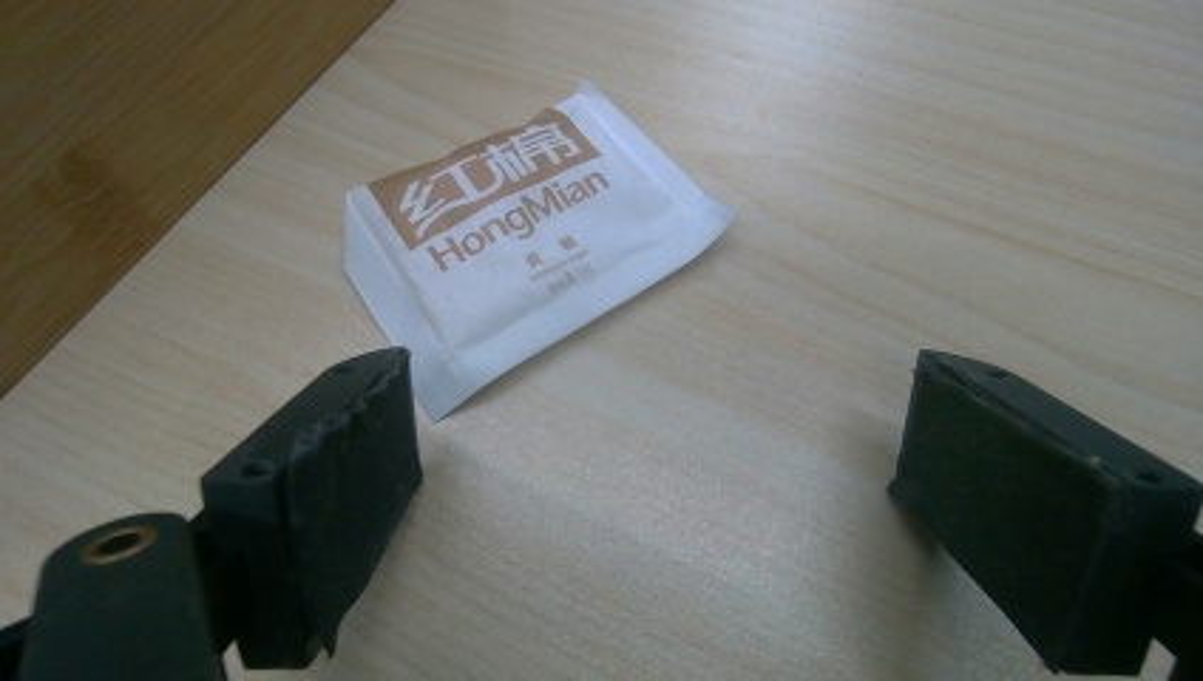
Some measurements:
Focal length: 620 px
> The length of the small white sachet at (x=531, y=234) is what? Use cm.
6.9 centimetres
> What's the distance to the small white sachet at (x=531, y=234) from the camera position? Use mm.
119 millimetres
